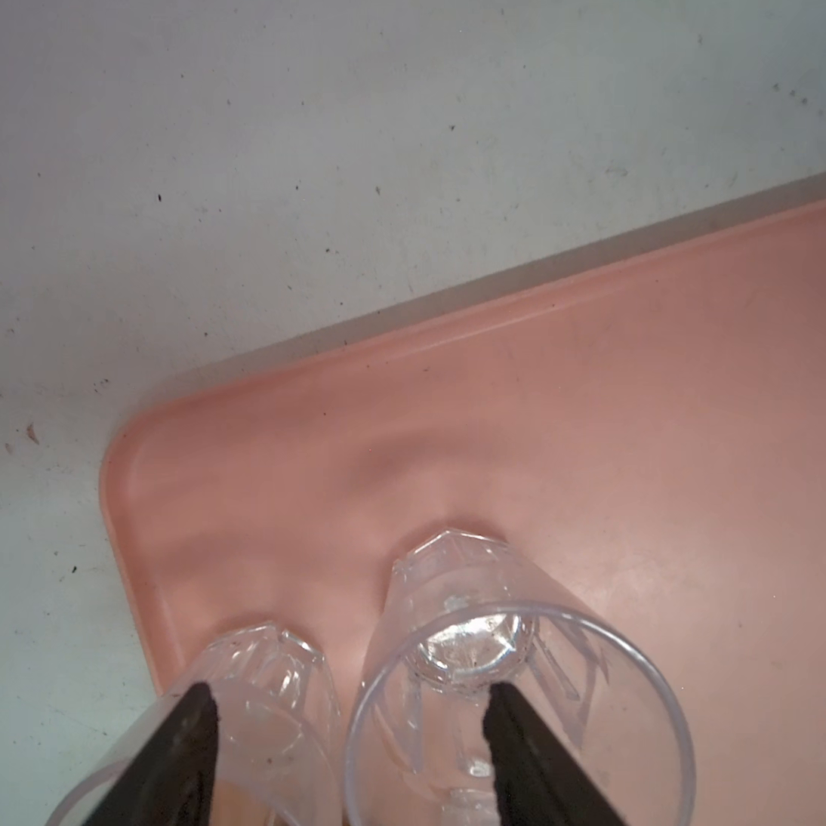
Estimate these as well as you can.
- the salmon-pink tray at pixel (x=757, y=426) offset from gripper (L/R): Right by 16 cm
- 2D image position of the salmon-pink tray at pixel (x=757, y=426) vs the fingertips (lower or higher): Higher
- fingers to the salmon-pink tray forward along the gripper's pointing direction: 11 cm
